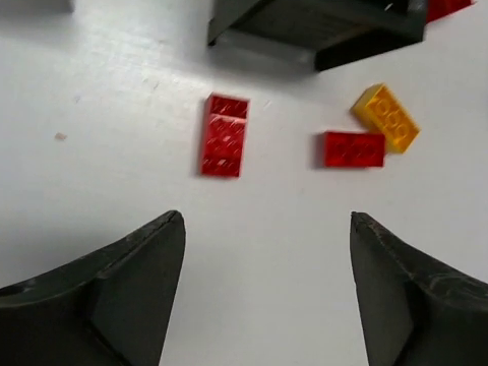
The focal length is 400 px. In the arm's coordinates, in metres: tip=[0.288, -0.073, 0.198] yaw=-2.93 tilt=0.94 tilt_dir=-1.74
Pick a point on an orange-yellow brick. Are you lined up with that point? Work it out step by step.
Orange-yellow brick: at (379, 110)
Going straight down, the gripper lands at: (169, 189)
Error right in the image ≈ 0.191 m
Error up in the image ≈ 0.070 m
Image right, in the arm's axes = (cos(yaw), sin(yaw)) = (cos(-2.93), sin(-2.93)) = (-0.978, -0.210)
Image up, in the arm's axes = (-sin(yaw), cos(yaw)) = (0.210, -0.978)
Move = error right × image right + error up × image up = 0.191 × (-0.978, -0.210) + 0.070 × (0.210, -0.978) = (-0.172, -0.109) m
New position = tip + move = (0.288, -0.073) + (-0.172, -0.109) = (0.116, -0.182) m
Distance to move = √((-0.172)² + (-0.109)²) = 0.204 m
Lined up (within 0.02 m)? 0.204 ≥ 0.02, so no
